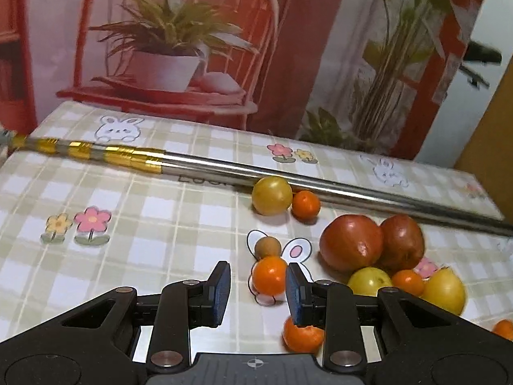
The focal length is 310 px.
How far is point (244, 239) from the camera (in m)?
0.331
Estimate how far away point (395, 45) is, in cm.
59.4
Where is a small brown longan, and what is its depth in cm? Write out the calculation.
Position in the image: (267, 247)
Opposite edges: (254, 249), (280, 245)
Apparent size = sqrt((280 - 254)^2 + (249 - 245)^2) = 26 px
Actual size: about 2.7 cm
Depth = focal length * actual size / apparent size = 310 * 2.7 / 26 = 32.2 cm
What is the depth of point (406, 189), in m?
0.489
